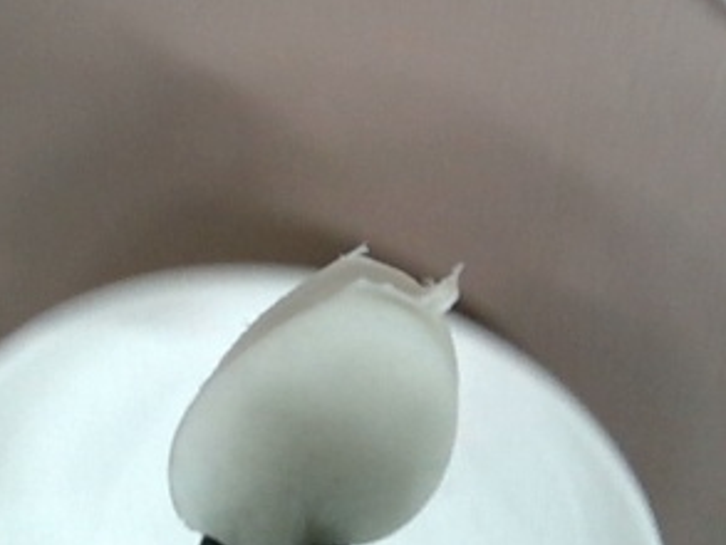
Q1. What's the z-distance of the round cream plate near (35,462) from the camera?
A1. Maybe 24.9 cm.

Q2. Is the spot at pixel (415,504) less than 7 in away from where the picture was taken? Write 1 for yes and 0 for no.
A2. 1

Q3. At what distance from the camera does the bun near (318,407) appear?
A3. Close to 12.8 cm.

